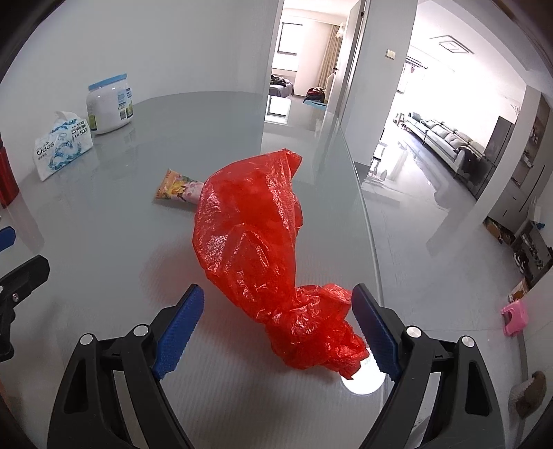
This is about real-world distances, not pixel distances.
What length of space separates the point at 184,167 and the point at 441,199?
2923 millimetres

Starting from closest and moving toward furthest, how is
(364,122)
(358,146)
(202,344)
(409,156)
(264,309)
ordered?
(264,309) → (202,344) → (364,122) → (358,146) → (409,156)

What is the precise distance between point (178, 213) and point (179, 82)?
1.231 m

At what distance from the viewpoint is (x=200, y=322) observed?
14.6 cm

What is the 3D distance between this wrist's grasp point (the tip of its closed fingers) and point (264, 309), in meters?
0.018

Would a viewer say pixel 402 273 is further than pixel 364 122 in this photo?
No

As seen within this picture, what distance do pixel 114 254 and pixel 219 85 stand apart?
1.800 m

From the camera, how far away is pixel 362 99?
5.136ft

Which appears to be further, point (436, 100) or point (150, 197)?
point (436, 100)

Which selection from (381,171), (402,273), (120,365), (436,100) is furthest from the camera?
(436,100)

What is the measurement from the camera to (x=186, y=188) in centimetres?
22.3

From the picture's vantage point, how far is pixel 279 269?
11.6 centimetres

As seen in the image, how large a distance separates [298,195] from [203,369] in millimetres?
228

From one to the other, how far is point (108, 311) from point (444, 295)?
5.467 feet

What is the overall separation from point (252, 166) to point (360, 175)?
2125 mm

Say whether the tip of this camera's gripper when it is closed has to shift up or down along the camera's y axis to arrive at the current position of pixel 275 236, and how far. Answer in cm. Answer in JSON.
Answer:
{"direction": "up", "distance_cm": 3.6}

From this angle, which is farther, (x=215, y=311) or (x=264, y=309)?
(x=215, y=311)

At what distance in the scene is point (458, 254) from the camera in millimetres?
1425

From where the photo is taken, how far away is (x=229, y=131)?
0.408 meters

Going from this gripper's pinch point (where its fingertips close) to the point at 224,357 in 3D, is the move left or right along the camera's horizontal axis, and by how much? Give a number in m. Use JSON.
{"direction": "left", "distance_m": 0.039}

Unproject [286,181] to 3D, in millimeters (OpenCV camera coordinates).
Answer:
(5, -34, 129)

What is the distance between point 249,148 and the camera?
0.357m

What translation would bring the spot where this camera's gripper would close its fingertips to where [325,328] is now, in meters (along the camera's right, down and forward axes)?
(0.027, 0.018, -0.016)

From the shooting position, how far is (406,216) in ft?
5.381

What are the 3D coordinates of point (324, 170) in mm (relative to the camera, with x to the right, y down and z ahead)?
(79, -110, 339)

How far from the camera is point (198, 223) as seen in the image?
0.365 ft

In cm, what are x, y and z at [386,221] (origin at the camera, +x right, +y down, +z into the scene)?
(86.3, -11.8, 153.1)
